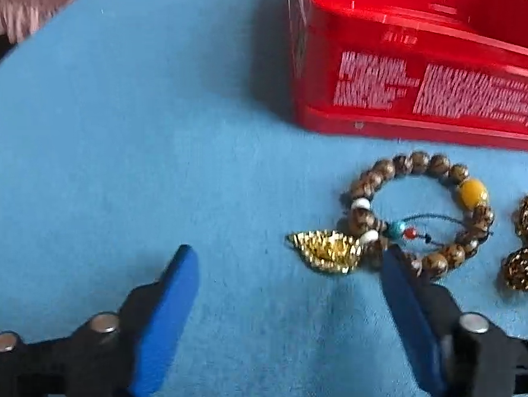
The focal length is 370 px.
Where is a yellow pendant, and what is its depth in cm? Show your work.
Pixel: (325, 249)
Edges: (294, 246), (361, 256)
Apparent span = sqrt((361 - 294)**2 + (256 - 246)**2) = 68 px
Physical span ~ 2.6 cm
Depth = focal length * physical span / apparent span = 370 * 2.6 / 68 = 14.1 cm
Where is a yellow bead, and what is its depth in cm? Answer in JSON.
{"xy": [473, 193], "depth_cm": 15.9}
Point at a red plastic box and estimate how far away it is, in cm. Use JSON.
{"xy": [404, 48], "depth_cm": 15.6}
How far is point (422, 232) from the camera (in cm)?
15.0
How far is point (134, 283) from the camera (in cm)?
11.9
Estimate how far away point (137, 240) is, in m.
0.132
